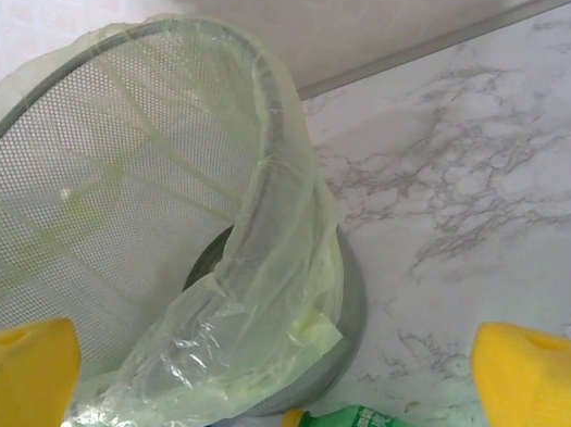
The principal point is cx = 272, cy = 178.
1. In centimeters, what are the coordinates of the green bottle in a camera-aligned frame (x right, y forward, z up) whose origin is the gripper's fingertip point?
6.3, 24.9, -15.9
